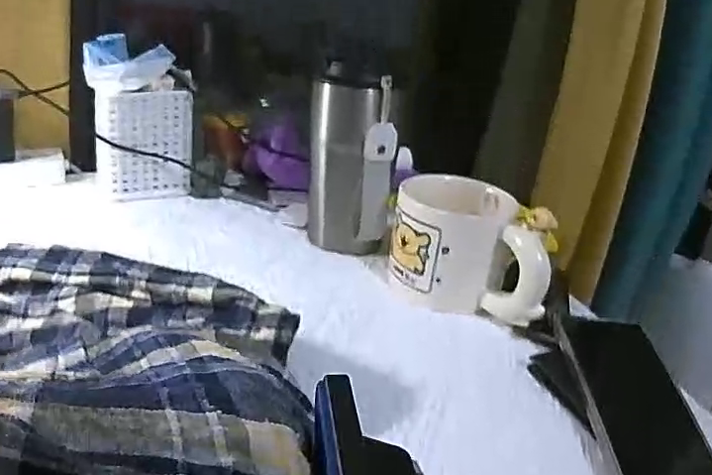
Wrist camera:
1. Up or down in the image: which way must the phone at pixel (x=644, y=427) move to reach the white basket at pixel (x=149, y=118)?
up
2. Consider the white basket at pixel (x=149, y=118). Is the phone to its right or its left in the image?
right
3. So to get the phone to the white basket at pixel (x=149, y=118), are we moving it closer to the camera or farther from the camera?
farther
